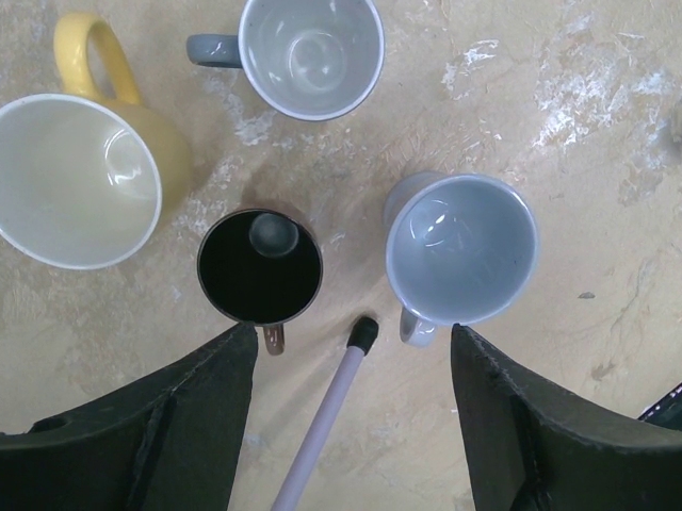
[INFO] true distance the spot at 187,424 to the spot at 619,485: 7.8 centimetres
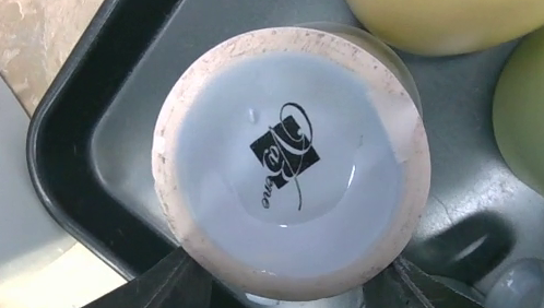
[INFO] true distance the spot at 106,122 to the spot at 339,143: 14.9 centimetres
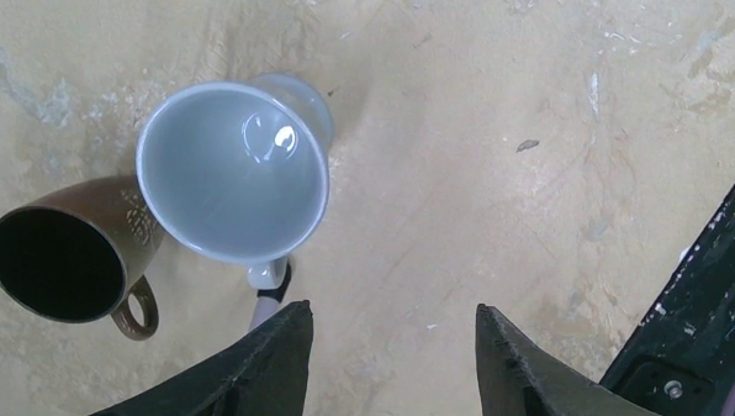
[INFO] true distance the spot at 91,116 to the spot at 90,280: 10.0 centimetres
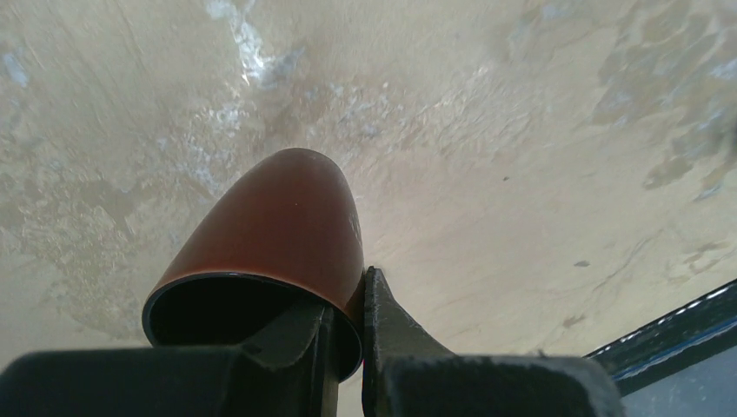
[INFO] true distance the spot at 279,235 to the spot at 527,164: 20.3 centimetres
